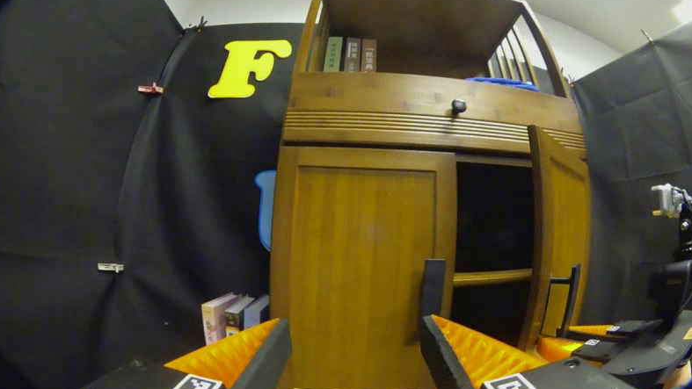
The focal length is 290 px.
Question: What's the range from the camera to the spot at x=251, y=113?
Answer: It's 86.7cm away.

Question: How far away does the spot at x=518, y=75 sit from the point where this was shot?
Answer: Roughly 69.8cm from the viewpoint.

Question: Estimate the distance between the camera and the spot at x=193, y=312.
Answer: Its depth is about 75.9cm.

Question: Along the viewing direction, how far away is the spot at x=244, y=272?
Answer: That's 79.9cm.

